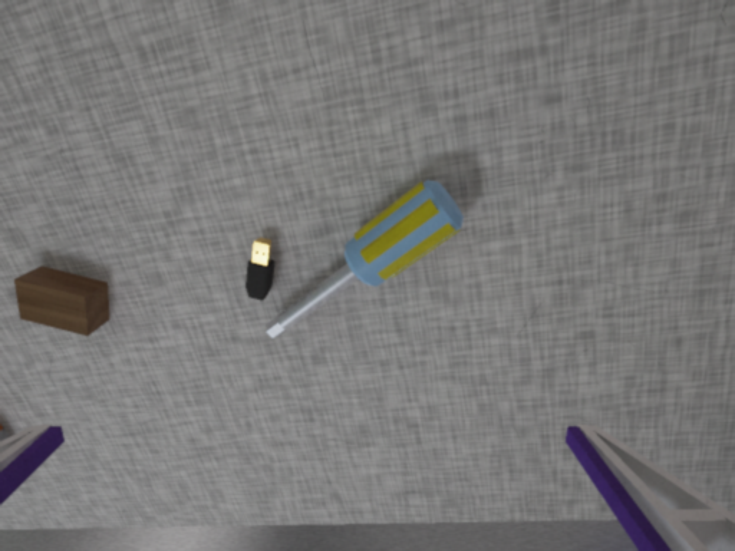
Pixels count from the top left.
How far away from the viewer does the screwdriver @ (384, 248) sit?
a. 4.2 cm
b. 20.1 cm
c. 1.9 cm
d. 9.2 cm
b
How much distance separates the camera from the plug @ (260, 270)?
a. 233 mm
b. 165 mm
a
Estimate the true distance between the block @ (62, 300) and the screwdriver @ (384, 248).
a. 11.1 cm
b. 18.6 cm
b
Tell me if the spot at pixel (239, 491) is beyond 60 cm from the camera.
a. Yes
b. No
b
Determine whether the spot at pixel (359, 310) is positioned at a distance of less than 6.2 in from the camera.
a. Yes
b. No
b
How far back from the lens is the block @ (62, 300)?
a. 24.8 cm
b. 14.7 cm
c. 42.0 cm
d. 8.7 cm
a
